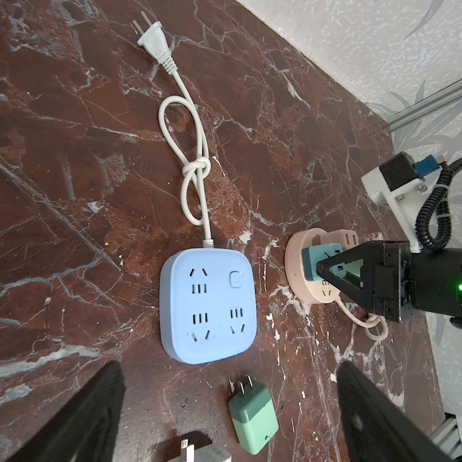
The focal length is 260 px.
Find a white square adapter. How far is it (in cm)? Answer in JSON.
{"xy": [208, 289], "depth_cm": 25.0}
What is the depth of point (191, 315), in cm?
23.4
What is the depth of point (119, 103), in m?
0.27
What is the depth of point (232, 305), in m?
0.26
